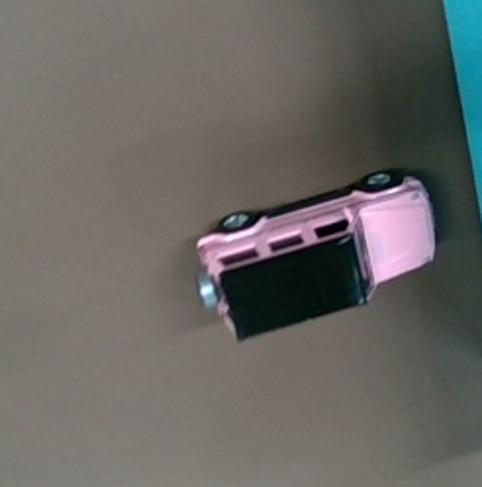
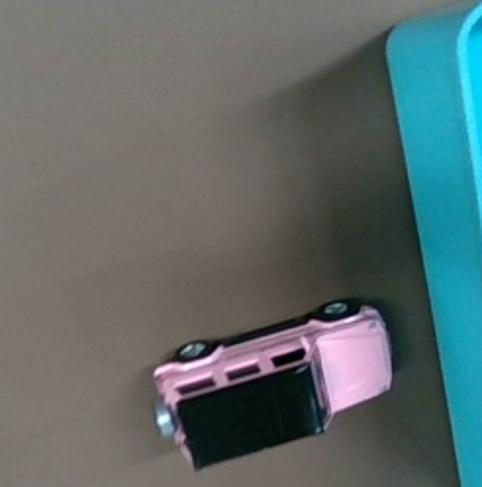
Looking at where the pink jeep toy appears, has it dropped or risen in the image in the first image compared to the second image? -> risen
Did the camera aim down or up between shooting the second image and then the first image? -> down
